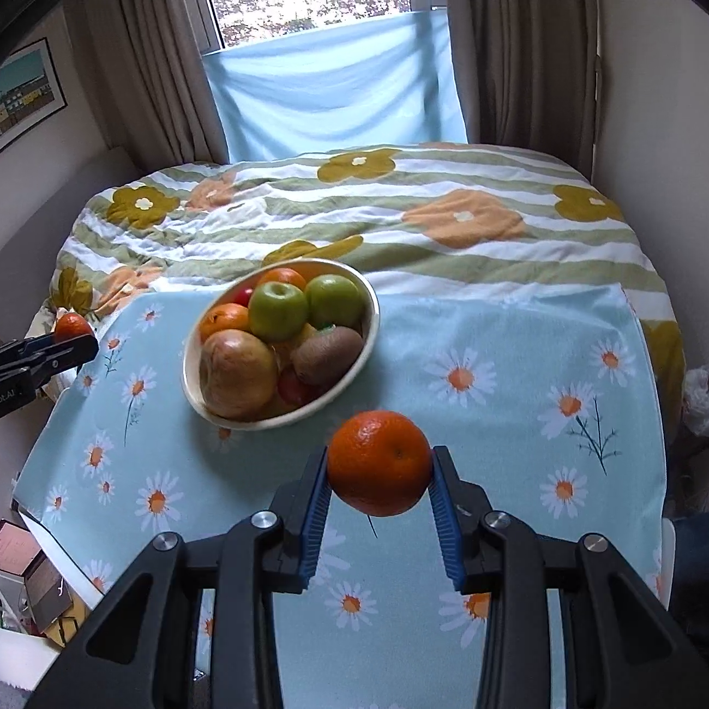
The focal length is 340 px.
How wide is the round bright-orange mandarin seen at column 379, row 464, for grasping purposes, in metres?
About 0.034 metres across.
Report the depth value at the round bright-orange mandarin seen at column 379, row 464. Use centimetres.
About 10.1 centimetres.
